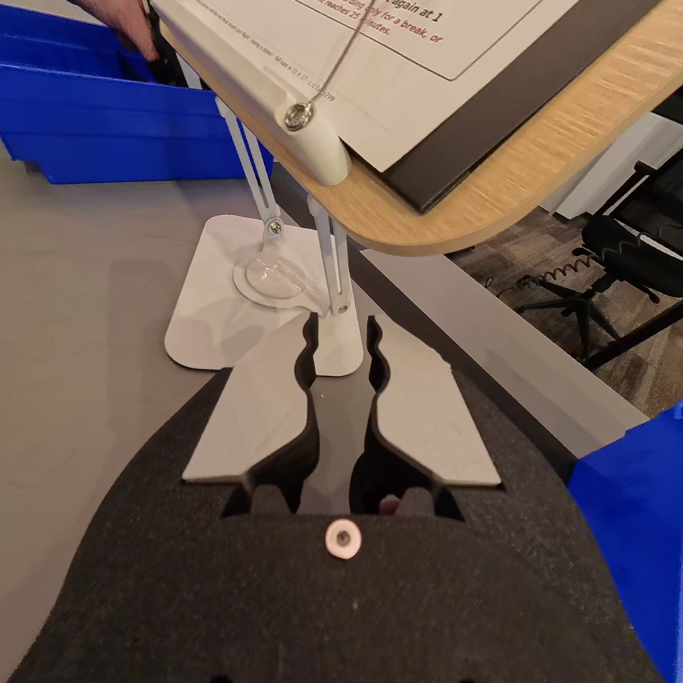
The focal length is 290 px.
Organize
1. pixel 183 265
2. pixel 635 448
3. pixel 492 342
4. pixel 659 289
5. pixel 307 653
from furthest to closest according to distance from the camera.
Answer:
pixel 659 289, pixel 492 342, pixel 183 265, pixel 635 448, pixel 307 653

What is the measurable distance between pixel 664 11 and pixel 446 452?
141 millimetres

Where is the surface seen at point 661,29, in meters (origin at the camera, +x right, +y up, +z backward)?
(0.092, 0.090, -0.083)

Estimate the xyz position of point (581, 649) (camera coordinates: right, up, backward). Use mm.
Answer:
(32, -42, -39)

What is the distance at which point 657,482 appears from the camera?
16.0cm

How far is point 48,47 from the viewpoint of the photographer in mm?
354

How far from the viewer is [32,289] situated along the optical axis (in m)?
0.229

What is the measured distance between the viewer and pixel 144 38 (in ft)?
1.081

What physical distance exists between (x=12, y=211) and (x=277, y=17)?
310 mm

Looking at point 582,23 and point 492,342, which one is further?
point 492,342

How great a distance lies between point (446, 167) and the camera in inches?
3.81

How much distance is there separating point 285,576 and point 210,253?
0.320 m

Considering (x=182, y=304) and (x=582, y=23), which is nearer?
(x=582, y=23)

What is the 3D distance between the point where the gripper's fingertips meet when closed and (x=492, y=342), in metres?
0.264

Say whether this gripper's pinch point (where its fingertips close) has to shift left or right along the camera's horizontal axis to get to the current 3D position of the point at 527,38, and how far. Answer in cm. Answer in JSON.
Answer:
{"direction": "right", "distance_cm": 6.2}

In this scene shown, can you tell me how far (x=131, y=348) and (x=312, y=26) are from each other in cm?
23.2

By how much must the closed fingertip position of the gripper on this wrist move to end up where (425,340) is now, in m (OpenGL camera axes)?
(0.090, -0.010, -0.169)

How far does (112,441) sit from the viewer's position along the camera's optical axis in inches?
7.07

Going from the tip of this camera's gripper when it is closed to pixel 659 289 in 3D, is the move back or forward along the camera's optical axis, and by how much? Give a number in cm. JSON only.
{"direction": "forward", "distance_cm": 107.9}

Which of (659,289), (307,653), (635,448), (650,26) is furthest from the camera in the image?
(659,289)

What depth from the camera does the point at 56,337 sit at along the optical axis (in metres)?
0.211

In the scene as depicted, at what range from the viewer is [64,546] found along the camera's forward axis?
0.479 feet

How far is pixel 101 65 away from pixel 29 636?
0.600m

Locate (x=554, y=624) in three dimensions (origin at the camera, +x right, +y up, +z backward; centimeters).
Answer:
(3.0, -4.0, -4.1)

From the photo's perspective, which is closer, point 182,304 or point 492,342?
point 182,304

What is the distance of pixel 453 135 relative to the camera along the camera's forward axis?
3.88 inches

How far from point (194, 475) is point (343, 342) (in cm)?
21.8
